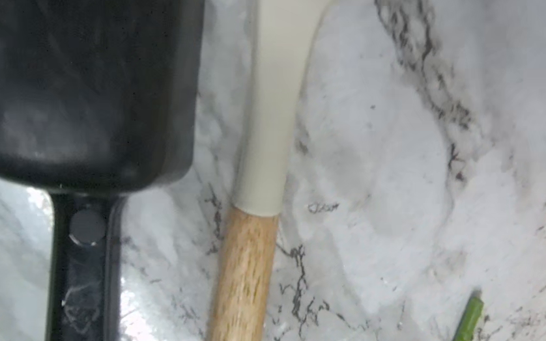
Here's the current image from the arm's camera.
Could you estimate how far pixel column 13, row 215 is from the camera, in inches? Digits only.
5.2
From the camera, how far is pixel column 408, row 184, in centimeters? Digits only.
14.8
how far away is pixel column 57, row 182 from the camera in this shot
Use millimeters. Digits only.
104
